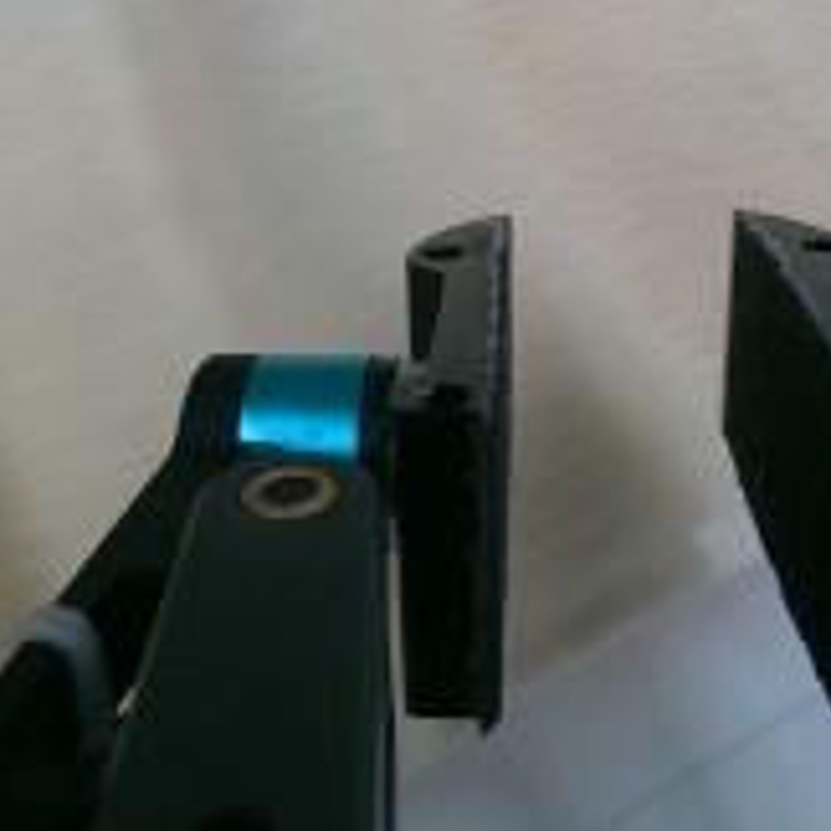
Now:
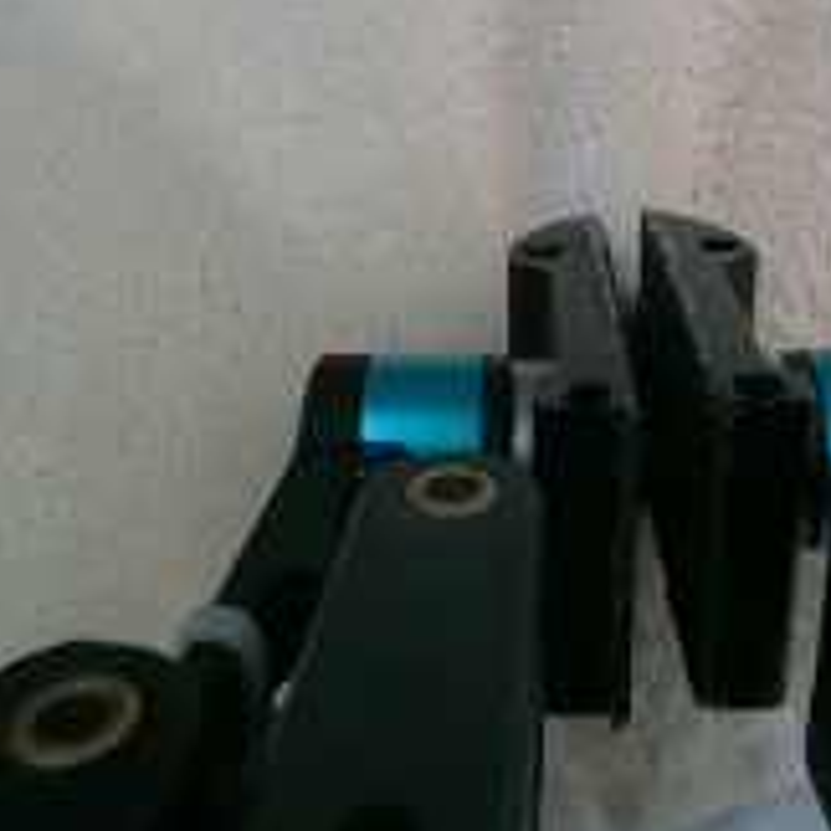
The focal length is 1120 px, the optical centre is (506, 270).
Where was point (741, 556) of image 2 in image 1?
on the gripper
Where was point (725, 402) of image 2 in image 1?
on the gripper
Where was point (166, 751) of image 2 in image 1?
on the gripper
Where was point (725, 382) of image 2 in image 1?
on the gripper
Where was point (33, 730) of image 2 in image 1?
on the gripper
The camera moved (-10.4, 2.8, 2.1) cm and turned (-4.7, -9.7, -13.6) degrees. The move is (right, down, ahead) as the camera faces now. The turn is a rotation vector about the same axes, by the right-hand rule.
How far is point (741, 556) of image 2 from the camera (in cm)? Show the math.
In image 1: it moves with the camera, so can't triangulate
Depth by eye ≈ 8.1 cm
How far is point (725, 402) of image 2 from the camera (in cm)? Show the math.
In image 1: it moves with the camera, so can't triangulate
Depth by eye ≈ 7.9 cm
